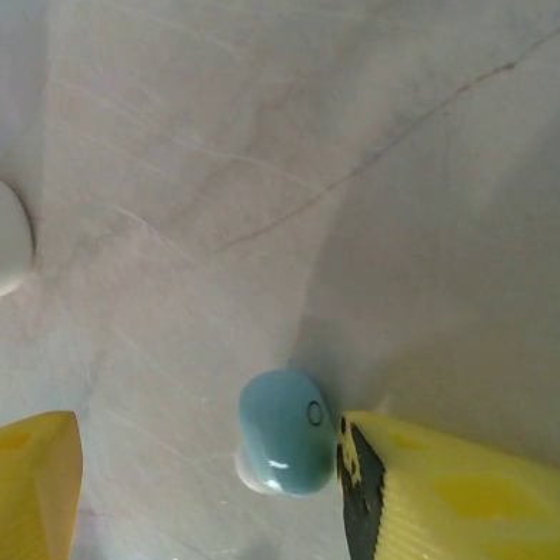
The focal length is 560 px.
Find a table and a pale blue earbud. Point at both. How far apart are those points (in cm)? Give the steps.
Table: pixel (320, 99), depth ≈ 8.8 cm
Pale blue earbud: pixel (285, 430), depth ≈ 9.5 cm
Offset across the image ≈ 5.5 cm
Depth offset = 9.5 - 8.8 = 0.7 cm
Total distance = sqrt(offset across the image^2 + depth offset^2) = sqrt(5.5^2 + 0.7^2) = 5.5 cm
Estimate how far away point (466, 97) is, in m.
0.07
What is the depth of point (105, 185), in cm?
13.8
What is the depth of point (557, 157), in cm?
6.6
